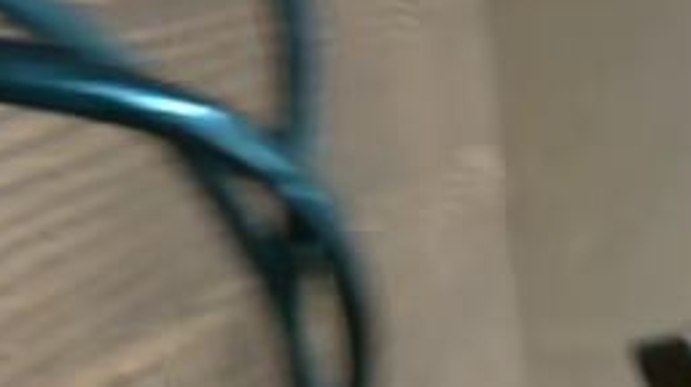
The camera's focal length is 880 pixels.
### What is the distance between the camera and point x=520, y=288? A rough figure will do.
96 cm

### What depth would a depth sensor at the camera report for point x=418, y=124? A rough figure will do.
61 cm

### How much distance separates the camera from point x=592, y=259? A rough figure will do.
93 cm

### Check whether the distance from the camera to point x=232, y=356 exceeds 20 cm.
yes

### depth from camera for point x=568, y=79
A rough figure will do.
92 cm

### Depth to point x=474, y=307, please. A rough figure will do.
73 cm

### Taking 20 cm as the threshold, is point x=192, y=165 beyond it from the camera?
yes

